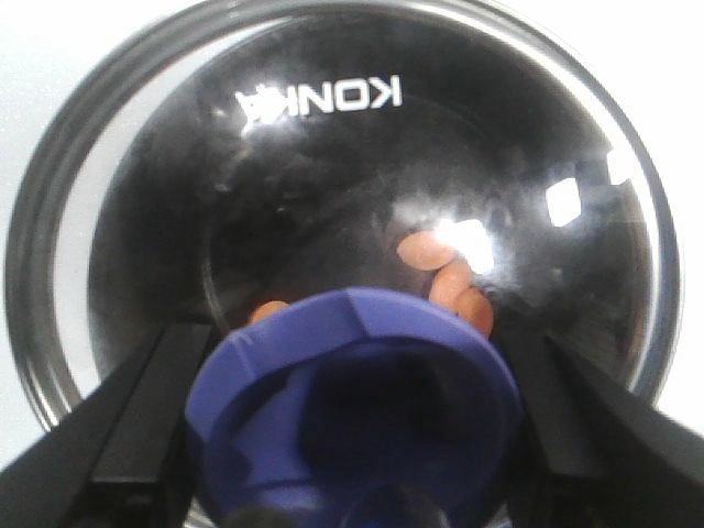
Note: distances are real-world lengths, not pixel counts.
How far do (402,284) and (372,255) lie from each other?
0.02m

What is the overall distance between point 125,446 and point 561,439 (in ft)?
0.21

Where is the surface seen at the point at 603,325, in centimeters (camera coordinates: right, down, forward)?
(8.2, 2.8, 17.7)

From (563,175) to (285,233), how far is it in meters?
0.10

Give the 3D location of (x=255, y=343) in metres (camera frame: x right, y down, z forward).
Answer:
(-0.015, 0.016, 0.082)

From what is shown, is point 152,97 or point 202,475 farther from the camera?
point 152,97

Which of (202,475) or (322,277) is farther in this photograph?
(322,277)

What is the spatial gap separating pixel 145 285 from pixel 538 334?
14.7 cm

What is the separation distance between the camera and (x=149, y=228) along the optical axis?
0.20 meters

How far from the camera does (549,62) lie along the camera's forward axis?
6.85 inches

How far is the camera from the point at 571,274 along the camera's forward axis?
0.605 ft

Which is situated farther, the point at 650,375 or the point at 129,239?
the point at 129,239

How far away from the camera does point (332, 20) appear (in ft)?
0.58

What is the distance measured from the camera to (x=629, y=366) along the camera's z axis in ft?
0.56

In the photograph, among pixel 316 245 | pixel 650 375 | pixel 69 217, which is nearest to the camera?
pixel 650 375

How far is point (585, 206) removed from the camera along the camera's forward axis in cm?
18.1

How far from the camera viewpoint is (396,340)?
0.08m

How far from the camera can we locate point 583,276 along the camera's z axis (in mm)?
182

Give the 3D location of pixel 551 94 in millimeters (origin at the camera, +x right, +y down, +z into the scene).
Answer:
(65, -48, 177)

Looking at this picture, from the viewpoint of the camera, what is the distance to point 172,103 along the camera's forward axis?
186 millimetres

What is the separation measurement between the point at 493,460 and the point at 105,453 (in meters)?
0.06

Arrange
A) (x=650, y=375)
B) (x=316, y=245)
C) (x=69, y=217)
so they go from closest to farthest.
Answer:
(x=650, y=375), (x=69, y=217), (x=316, y=245)

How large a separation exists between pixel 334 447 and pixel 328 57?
0.13m
